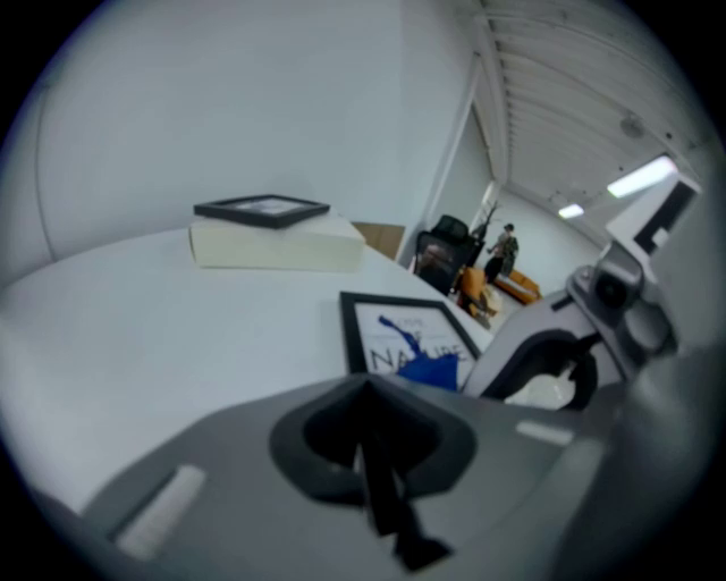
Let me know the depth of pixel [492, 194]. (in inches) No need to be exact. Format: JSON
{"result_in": 106}
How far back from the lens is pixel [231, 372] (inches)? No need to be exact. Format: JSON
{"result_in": 4}
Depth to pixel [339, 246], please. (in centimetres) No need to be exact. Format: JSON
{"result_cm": 23}
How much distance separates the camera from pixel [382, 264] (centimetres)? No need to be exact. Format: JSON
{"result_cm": 32}
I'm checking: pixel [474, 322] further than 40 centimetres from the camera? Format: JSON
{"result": false}
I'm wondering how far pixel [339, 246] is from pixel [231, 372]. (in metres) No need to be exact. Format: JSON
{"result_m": 0.19}
